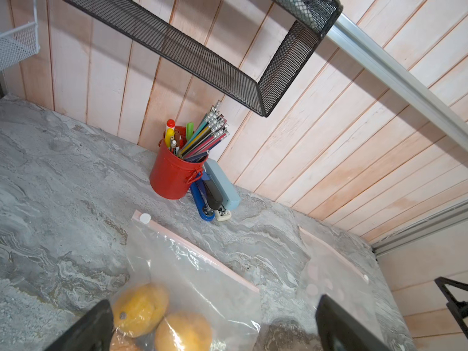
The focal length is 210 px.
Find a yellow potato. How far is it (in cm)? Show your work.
Location: (183, 332)
Edge pixels: (154, 340), (211, 340)
Apparent size = 211 - 154 = 57 px
True size ≈ 7.3 cm
Distance from the camera = focal length × true size / apparent size = 210 × 7.3 / 57 = 26.9 cm
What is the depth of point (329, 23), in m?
0.208
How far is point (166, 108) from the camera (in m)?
0.440
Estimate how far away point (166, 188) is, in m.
0.422
